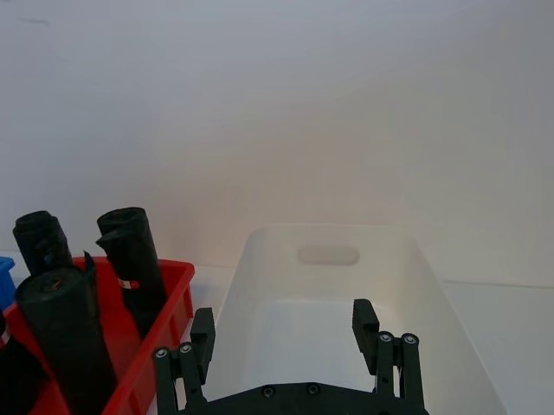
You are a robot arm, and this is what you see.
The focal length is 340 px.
Input: Is the spot at 419,291 out past 60 centimetres from the camera?
Output: no
Input: At what distance from the camera does the spot at 527,267 appear (cm)?
Output: 47.7
Input: What's the camera depth reading for the spot at 228,73 (cm)?
Output: 41.6
